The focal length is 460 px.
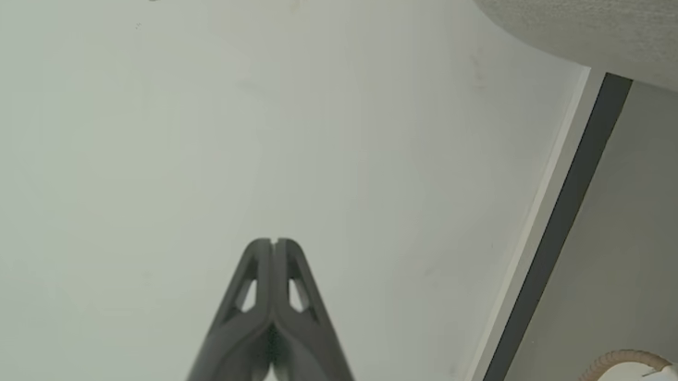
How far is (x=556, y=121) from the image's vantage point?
625 mm

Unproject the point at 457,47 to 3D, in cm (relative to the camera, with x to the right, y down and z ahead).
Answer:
(13.6, -16.7, 56.3)

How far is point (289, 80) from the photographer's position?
21.25 inches

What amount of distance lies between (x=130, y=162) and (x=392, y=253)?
37.7 centimetres

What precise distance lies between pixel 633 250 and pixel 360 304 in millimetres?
358

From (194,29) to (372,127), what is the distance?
24.0 cm

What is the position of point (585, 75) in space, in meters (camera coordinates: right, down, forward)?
(0.303, -0.142, 0.607)

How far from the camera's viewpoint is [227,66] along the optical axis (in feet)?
1.71

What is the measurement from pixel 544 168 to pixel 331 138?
0.30 metres

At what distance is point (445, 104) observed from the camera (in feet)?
1.93

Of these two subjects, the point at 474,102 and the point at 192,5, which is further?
the point at 474,102

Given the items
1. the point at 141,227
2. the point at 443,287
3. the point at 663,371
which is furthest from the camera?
the point at 443,287

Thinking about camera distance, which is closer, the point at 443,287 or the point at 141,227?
the point at 141,227

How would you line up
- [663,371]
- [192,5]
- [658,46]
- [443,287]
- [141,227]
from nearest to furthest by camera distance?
[658,46] → [663,371] → [192,5] → [141,227] → [443,287]

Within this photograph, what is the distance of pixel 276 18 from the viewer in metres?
0.51

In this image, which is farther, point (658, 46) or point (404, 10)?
point (404, 10)

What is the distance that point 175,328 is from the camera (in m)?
0.64

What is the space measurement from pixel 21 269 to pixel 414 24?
23.67 inches

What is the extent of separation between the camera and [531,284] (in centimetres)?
71.2

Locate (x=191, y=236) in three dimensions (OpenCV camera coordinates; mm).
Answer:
(-201, 62, 590)

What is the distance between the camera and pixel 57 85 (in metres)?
0.49

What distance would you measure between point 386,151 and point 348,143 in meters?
0.05

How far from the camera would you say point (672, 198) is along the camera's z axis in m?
0.56
